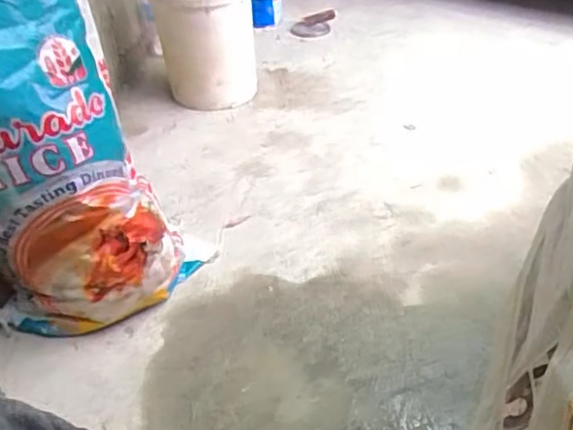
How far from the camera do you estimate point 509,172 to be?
1594mm

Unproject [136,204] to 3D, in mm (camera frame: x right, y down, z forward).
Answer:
(-272, -15, 1140)

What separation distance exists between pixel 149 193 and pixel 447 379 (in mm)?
668

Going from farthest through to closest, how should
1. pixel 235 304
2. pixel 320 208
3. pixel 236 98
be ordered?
pixel 236 98 → pixel 320 208 → pixel 235 304

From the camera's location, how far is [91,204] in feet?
3.48

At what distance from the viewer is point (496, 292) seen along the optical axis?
120.5cm

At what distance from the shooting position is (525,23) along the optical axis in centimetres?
250.7

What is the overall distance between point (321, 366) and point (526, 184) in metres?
0.81

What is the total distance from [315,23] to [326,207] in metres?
1.11

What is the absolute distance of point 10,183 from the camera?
1010 millimetres

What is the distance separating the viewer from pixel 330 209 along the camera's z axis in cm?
148.1

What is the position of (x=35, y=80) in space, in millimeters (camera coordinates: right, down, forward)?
(-382, -204, 991)

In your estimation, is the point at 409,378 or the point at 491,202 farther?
the point at 491,202

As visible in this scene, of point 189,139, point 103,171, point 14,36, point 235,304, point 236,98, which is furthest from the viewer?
point 236,98

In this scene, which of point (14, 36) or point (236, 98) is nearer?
point (14, 36)

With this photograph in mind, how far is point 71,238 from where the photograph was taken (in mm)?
1074

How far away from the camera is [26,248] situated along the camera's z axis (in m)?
1.06

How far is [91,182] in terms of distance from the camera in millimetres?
1063

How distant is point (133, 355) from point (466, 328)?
2.132 feet

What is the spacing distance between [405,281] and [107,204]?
610 millimetres

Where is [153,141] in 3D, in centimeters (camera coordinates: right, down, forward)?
(-36.9, -20.3, 176.9)

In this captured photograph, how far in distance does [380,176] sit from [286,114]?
0.43m

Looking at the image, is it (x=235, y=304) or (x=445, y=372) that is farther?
(x=235, y=304)
